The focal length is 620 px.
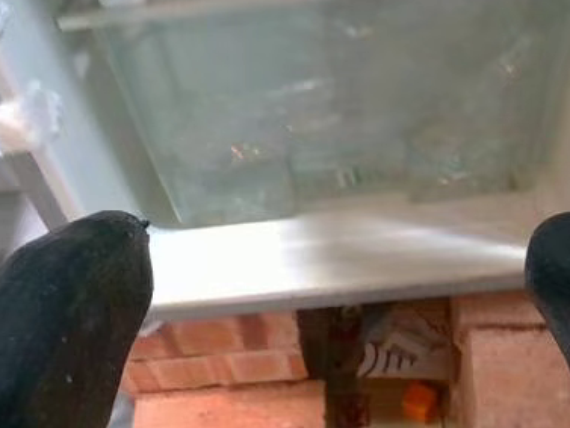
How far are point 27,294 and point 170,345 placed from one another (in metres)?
0.57

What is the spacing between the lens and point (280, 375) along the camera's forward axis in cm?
65.7

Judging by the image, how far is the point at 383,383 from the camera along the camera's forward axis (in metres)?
0.71

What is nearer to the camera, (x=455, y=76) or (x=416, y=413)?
(x=455, y=76)

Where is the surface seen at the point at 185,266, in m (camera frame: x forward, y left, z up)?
(0.562, 0.092, -0.049)

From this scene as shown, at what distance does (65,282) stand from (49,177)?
1.275 ft

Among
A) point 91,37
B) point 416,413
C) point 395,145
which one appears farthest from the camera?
point 416,413

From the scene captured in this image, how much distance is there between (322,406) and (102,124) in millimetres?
362

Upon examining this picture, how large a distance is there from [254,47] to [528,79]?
0.22 m

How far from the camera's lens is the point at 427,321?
761mm

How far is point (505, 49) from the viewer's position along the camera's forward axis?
463 mm

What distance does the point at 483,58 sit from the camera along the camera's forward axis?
1.540ft

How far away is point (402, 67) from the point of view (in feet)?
1.56

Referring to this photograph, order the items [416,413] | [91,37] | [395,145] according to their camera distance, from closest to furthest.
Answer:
[91,37], [395,145], [416,413]

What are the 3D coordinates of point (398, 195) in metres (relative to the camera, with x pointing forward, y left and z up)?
(0.575, -0.106, 0.017)

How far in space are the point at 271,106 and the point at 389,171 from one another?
0.13 meters

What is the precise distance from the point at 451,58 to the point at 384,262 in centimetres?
18.2

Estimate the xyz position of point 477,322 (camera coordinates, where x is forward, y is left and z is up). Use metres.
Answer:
(0.541, -0.171, -0.098)

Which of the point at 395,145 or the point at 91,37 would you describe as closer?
the point at 91,37

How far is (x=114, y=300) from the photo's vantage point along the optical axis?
8.6 cm

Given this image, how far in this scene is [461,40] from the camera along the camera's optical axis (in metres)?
0.46

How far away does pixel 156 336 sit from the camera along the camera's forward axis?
0.61 metres

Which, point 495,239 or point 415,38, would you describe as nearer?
point 415,38
